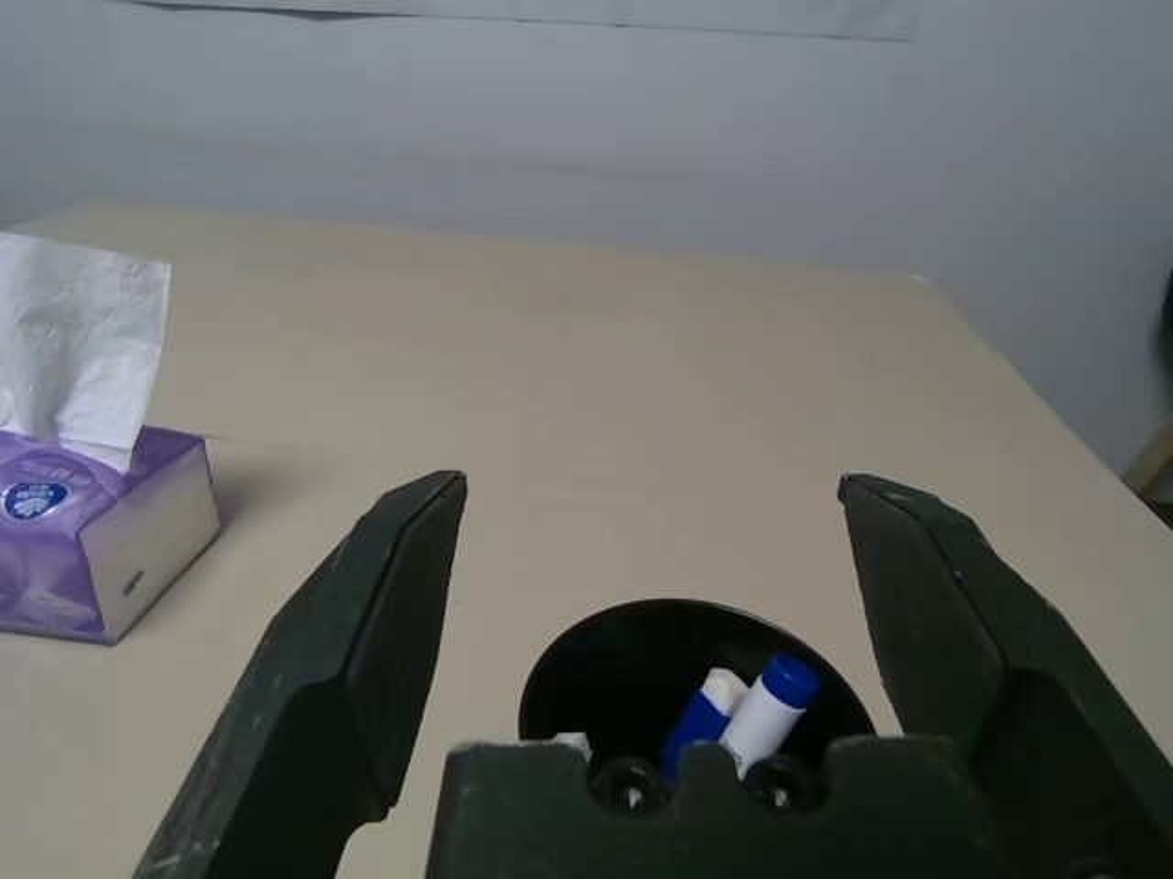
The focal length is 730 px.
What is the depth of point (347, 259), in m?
0.910
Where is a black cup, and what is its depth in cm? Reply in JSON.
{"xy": [616, 682], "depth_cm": 20.7}
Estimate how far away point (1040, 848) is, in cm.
7.5
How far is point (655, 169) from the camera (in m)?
1.283
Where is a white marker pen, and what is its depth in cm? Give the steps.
Position in the image: (779, 696)
Edges: (745, 702), (788, 732)
Span in the image = sqrt((788 - 745)^2 + (732 - 702)^2) = 52 px
Real span: about 1.3 cm
Depth = focal length * real span / span in the image = 730 * 1.3 / 52 = 18.2 cm
